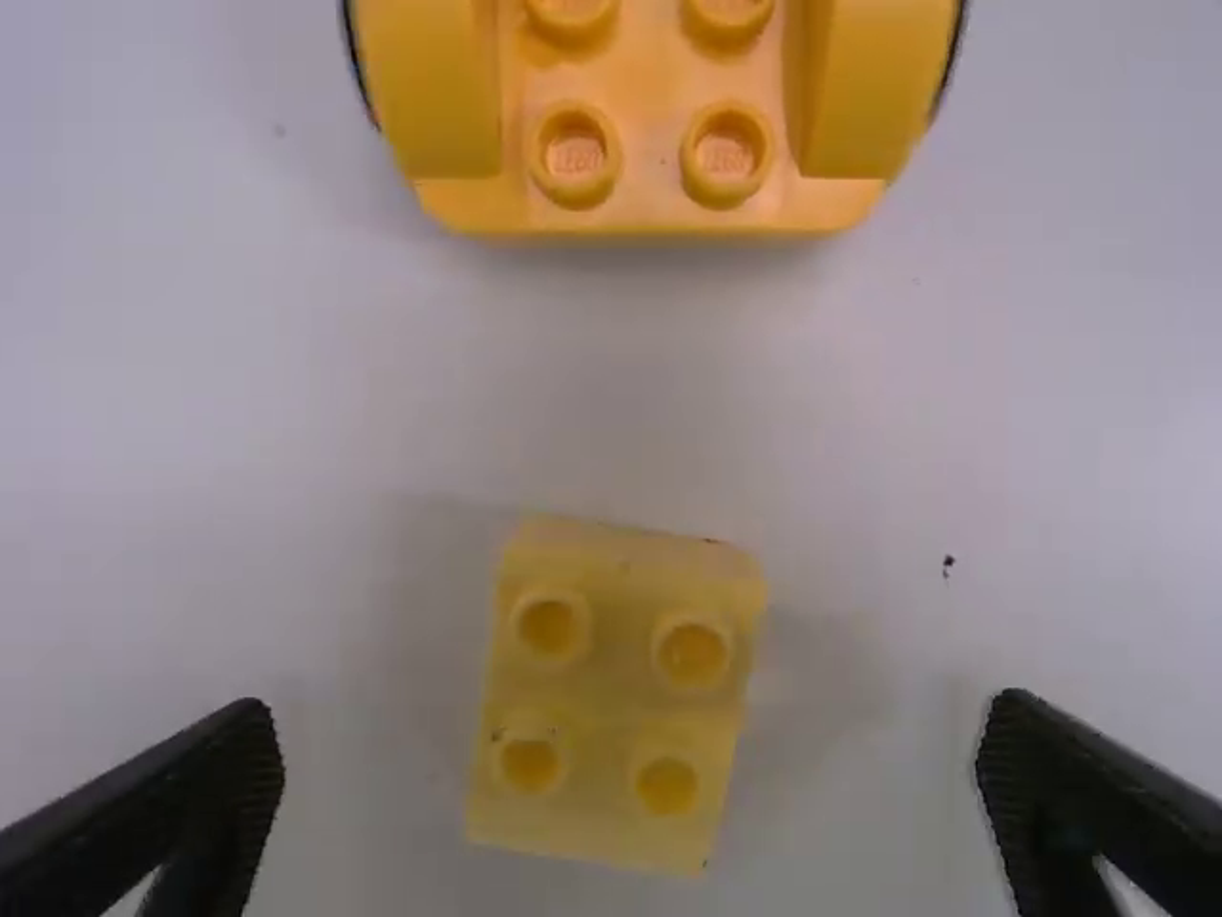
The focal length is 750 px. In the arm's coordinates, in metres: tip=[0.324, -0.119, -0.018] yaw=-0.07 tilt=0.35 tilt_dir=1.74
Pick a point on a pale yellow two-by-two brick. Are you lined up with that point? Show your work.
Pale yellow two-by-two brick: at (611, 713)
Going straight down, the gripper lands at: (631, 736)
Gap right in the picture ≈ -0.001 m
Gap up in the picture ≈ 0.006 m
Picture right, in the arm's axes = (cos(yaw), sin(yaw)) = (cos(-0.07), sin(-0.07)) = (0.998, -0.070)
Picture up, in the arm's axes = (-sin(yaw), cos(yaw)) = (0.070, 0.998)
Move = gap right × picture right + gap up × picture up = -0.001 × (0.998, -0.070) + 0.006 × (0.070, 0.998) = (-0.001, 0.006) m
Target = tip + move = (0.324, -0.119) + (-0.001, 0.006) = (0.323, -0.113) m
Length of the move = √((-0.001)² + 0.006²) = 0.006 m
Lined up (within 0.02 m)? 0.006 < 0.02, so yes
